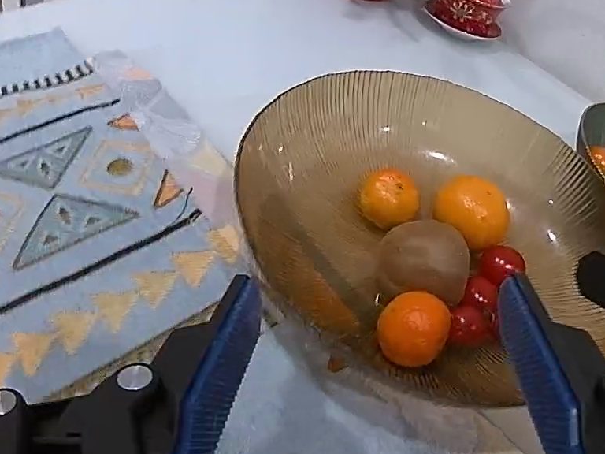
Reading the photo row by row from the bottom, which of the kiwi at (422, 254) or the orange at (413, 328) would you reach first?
the orange
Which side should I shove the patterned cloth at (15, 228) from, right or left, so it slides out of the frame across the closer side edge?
right
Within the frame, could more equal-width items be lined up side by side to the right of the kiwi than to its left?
no
